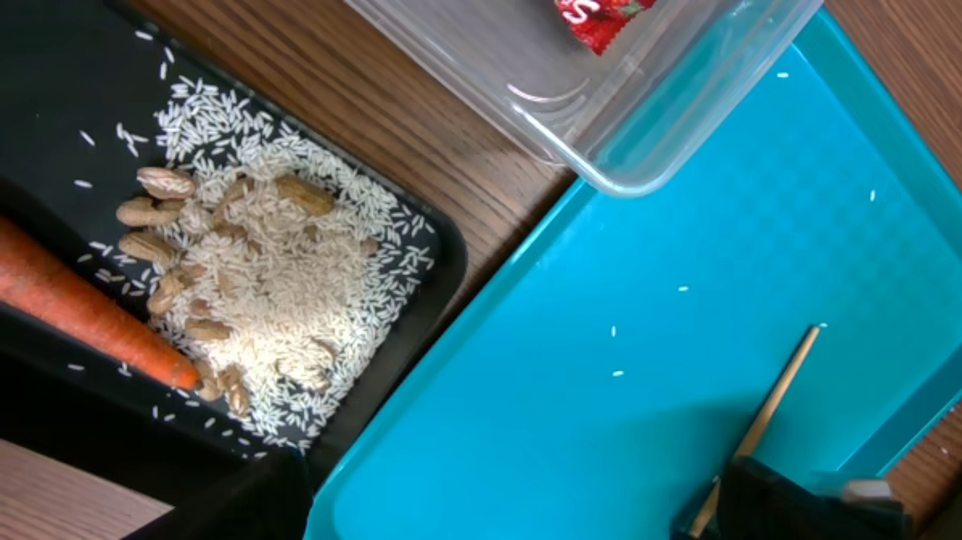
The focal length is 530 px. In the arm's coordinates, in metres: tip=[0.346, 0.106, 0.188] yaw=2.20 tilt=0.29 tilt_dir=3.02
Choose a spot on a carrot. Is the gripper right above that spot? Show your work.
Carrot: pixel (44, 290)
Going straight down, the gripper lands at: (444, 268)
Error right in the picture ~ -0.174 m
Error up in the picture ~ -0.001 m
Picture right, in the arm's axes = (cos(yaw), sin(yaw)) = (cos(2.20), sin(2.20)) = (-0.589, 0.808)
Picture up, in the arm's axes = (-sin(yaw), cos(yaw)) = (-0.808, -0.589)
Move = error right * picture right + error up * picture up = -0.174 * (-0.589, 0.808) + (-0.001) * (-0.808, -0.589) = (0.103, -0.140) m
Goal = tip + move = (0.346, 0.106) + (0.103, -0.140) = (0.449, -0.034) m
Length of the move = sqrt(0.103**2 + (-0.140)**2) = 0.174 m
Lined up (within 0.02 m)? 0.174 >= 0.02, so no
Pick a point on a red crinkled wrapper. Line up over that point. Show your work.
Red crinkled wrapper: pixel (596, 26)
Going straight down, the gripper lands at: (444, 268)
Error right in the picture ~ 0.067 m
Error up in the picture ~ 0.114 m
Picture right, in the arm's axes = (cos(yaw), sin(yaw)) = (cos(2.20), sin(2.20)) = (-0.589, 0.808)
Picture up, in the arm's axes = (-sin(yaw), cos(yaw)) = (-0.808, -0.589)
Move = error right * picture right + error up * picture up = 0.067 * (-0.589, 0.808) + 0.114 * (-0.808, -0.589) = (-0.132, -0.013) m
Goal = tip + move = (0.346, 0.106) + (-0.132, -0.013) = (0.214, 0.093) m
Length of the move = sqrt((-0.132)**2 + (-0.013)**2) = 0.133 m
Already lined up (within 0.02 m)? 0.133 >= 0.02, so no
